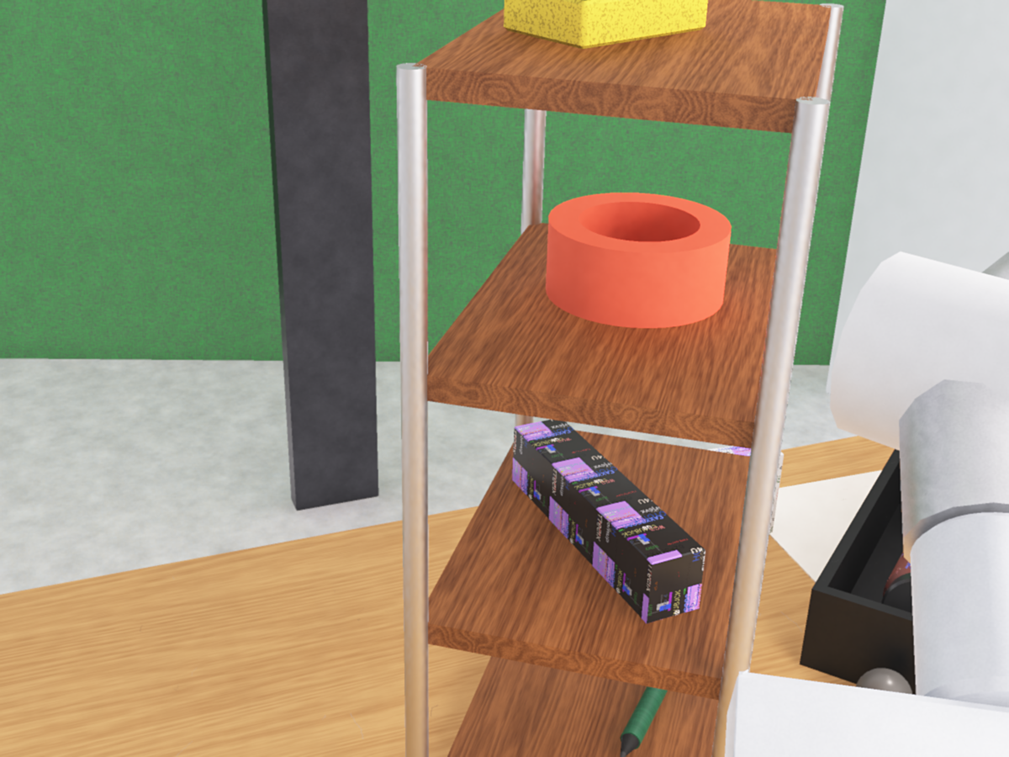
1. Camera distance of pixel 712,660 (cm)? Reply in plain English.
Pixel 712,660 appears at a camera distance of 74 centimetres.
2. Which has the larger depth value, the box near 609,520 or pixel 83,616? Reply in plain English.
Comparing pixel 83,616 and the box near 609,520, the more distant object is pixel 83,616.
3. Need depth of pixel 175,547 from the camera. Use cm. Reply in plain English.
The distance between the camera and pixel 175,547 comes out to 271 centimetres.
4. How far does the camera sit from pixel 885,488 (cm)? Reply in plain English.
Along the camera's viewing axis, pixel 885,488 is 114 centimetres out.
